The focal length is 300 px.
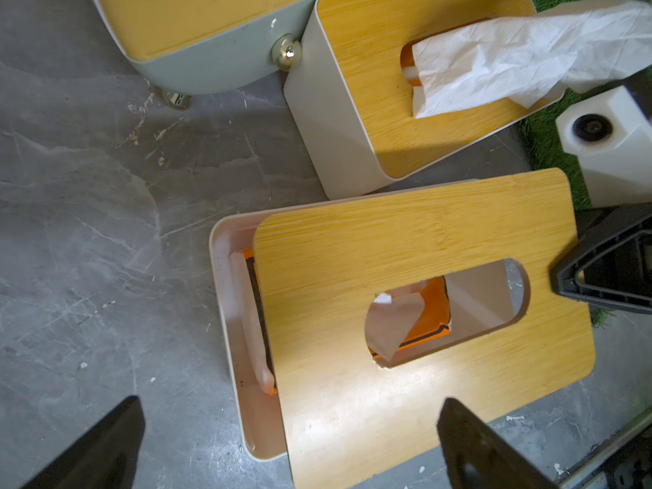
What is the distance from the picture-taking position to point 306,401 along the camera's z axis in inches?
5.46

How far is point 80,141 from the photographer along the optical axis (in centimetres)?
21.2

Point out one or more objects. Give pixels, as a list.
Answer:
- orange tissue pack (429,309)

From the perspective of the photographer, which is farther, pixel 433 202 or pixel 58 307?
pixel 58 307

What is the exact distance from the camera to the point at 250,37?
192mm

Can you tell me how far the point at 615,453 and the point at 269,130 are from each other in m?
0.547

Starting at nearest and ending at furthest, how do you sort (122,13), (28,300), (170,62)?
(122,13)
(170,62)
(28,300)

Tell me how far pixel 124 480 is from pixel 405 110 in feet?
0.767

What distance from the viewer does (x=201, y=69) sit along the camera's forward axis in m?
0.190

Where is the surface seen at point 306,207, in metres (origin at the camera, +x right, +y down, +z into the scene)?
(-0.010, -0.016, 0.141)

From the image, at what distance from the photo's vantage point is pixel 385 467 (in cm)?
15.5

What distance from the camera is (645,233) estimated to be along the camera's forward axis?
0.212 m

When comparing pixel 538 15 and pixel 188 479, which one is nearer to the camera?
pixel 538 15

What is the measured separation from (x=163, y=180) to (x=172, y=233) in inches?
1.68

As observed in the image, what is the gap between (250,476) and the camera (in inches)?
9.70

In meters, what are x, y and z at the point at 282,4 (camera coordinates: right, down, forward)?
(-0.027, -0.136, 0.180)

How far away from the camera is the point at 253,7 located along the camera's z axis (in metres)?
0.167

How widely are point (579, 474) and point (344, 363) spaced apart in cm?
42.8
